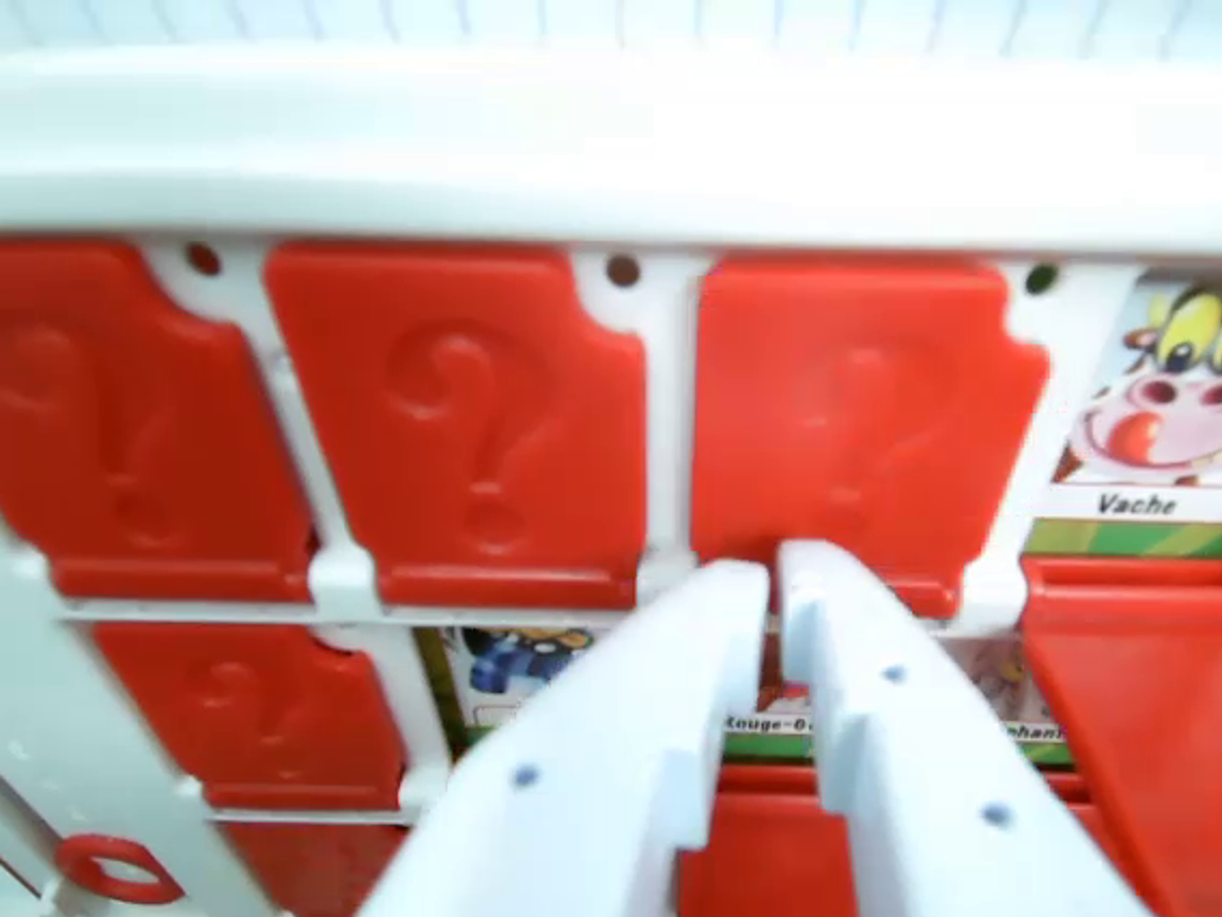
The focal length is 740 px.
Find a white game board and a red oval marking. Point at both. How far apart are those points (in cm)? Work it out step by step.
White game board: pixel (646, 151), depth ~ 4.8 cm
Red oval marking: pixel (119, 868), depth ~ 11.5 cm
Gap across the image ~ 11.8 cm
Depth gap = 11.5 - 4.8 = 6.7 cm
Total distance = sqrt(gap across the image**2 + depth gap**2) = sqrt(11.8**2 + 6.7**2) = 13.6 cm
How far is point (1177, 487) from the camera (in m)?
0.073
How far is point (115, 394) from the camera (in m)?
0.060
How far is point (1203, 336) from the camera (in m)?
0.063
